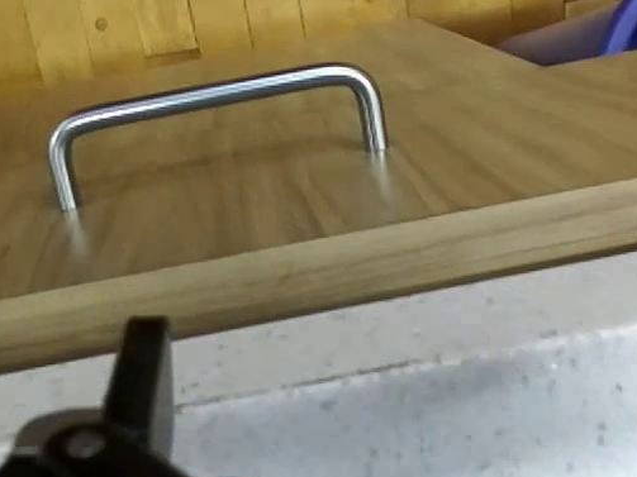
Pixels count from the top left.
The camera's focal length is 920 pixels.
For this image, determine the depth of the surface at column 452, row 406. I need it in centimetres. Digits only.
19.9
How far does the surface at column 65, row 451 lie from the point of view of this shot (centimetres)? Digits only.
11.0
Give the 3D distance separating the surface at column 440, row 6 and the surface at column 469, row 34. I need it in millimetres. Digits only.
46
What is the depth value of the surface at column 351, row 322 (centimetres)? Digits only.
21.8
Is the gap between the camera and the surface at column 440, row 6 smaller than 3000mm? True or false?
true
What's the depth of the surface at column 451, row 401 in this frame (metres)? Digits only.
0.198
